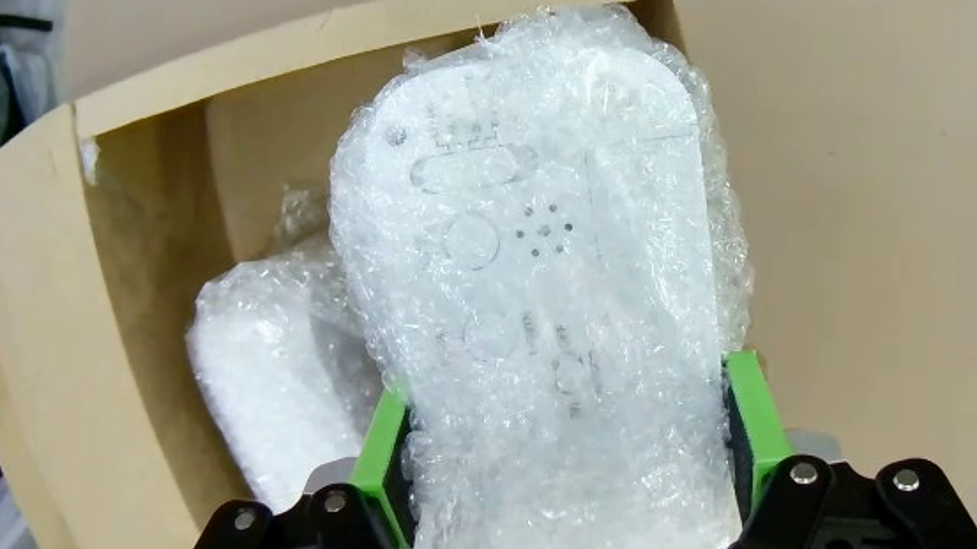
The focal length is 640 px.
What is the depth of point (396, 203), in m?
0.122
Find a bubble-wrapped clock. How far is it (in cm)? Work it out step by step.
Location: (545, 309)
Endpoints: (363, 321), (729, 303)
Apparent span = √((729 − 363)² + (321 − 303)²) = 366 px
Actual span ≈ 7.4 cm
Depth = focal length × actual span ÷ apparent span = 640 × 7.4 ÷ 366 = 12.9 cm
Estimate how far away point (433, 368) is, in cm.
12.4
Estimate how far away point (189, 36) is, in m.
0.239
